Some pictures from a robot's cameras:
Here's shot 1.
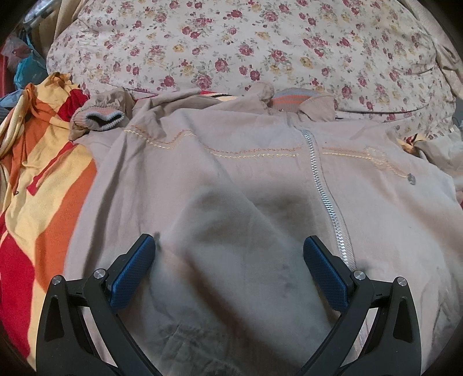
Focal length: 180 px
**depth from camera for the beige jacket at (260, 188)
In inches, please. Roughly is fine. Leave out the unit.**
5

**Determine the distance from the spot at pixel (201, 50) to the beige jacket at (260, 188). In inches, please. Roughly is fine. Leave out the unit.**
13

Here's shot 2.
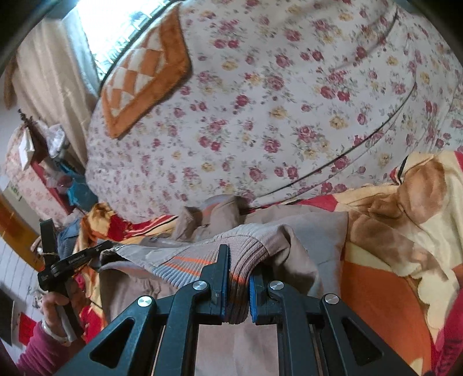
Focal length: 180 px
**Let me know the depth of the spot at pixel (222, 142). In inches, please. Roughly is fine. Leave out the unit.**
13

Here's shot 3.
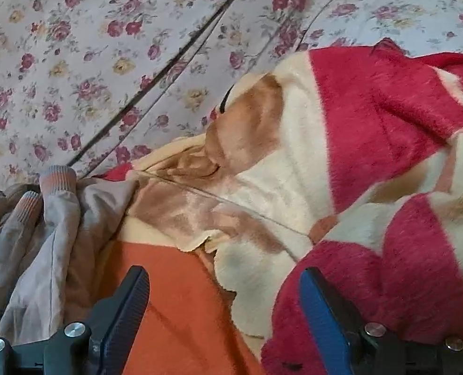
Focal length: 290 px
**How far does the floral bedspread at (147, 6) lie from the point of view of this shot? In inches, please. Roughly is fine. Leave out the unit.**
12

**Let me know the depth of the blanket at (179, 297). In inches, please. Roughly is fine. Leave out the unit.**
8

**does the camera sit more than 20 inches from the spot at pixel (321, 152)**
no

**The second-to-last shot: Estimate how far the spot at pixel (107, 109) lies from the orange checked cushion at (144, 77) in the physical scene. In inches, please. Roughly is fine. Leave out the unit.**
9

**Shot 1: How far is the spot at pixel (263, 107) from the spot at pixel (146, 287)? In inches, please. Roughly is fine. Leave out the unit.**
9

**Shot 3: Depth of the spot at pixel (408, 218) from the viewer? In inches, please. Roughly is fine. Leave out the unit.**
4

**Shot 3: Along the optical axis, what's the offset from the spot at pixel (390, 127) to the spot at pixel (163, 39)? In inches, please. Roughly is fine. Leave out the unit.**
6

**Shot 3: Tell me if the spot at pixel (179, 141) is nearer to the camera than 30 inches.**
yes

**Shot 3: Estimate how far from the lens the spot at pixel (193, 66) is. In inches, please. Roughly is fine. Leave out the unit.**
12

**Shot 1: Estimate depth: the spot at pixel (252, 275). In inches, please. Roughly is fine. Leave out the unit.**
3

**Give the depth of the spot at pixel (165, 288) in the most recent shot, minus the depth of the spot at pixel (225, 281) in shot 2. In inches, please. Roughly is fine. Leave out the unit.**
5

